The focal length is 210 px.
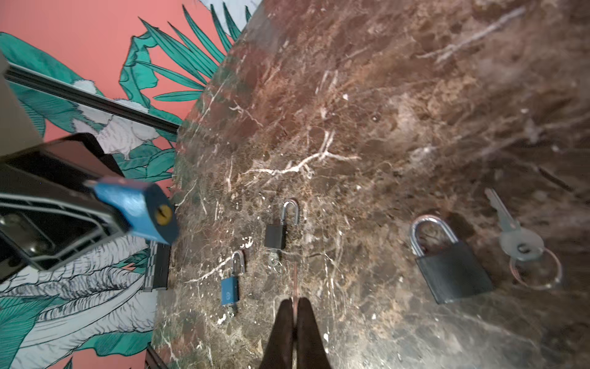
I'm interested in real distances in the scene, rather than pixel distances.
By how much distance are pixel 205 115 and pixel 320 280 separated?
543 mm

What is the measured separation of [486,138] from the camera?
13.3 cm

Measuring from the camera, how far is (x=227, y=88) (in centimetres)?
49.0

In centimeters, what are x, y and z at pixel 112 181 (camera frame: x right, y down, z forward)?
(-9.9, -0.5, 11.3)

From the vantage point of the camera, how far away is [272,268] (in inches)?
10.62

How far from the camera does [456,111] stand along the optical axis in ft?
0.48

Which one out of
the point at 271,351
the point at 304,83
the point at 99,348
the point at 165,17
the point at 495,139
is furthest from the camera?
the point at 99,348

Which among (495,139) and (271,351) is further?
(495,139)

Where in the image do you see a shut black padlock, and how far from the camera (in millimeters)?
(453, 274), 125 millimeters

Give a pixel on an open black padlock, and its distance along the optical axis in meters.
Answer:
(277, 230), 0.258 meters

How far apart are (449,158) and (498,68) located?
0.194 ft

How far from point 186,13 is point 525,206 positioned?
0.66 meters

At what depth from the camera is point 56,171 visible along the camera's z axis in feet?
0.41

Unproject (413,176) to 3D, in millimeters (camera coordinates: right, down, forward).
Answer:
(95, -11, 162)

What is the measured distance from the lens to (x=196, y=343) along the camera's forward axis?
1.315ft

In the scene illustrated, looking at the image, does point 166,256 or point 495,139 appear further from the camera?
point 166,256

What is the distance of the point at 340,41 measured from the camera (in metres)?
0.24

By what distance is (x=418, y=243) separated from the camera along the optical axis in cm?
14.6

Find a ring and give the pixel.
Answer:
[560,269]

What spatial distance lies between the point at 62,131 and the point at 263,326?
850 mm
